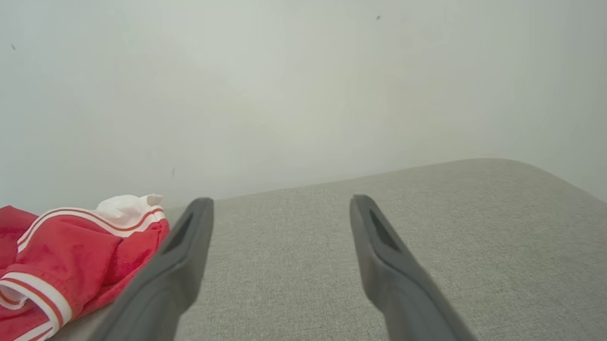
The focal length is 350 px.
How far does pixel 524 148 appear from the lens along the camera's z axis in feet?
2.257

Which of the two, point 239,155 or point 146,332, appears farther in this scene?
point 239,155

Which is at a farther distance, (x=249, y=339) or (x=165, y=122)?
(x=165, y=122)

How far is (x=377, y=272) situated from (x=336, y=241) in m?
0.267

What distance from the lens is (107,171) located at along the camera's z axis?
1.987ft

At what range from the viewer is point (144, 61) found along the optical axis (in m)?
0.541

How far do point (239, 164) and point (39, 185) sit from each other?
0.365 meters

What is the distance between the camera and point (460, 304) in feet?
0.850

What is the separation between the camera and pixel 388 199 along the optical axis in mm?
415

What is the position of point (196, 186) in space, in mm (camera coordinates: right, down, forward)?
(-203, 31, 639)

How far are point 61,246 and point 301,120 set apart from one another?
1.381ft

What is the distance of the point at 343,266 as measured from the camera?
307mm

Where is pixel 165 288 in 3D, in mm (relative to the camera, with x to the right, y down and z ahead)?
(-32, 27, 76)

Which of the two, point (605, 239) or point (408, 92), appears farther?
point (408, 92)

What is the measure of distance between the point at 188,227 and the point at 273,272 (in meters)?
0.229

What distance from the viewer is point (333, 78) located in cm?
58.8

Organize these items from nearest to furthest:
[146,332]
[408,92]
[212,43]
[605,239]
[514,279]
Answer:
[146,332] < [514,279] < [605,239] < [212,43] < [408,92]

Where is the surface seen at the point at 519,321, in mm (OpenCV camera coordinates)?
(152, 107, 243)

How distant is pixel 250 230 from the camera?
14.96 inches

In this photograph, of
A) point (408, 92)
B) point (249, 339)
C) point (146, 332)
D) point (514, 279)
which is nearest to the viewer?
point (146, 332)

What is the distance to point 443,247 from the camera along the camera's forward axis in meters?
0.321

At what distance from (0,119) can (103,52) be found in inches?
8.63

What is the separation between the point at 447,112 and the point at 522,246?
0.374 meters
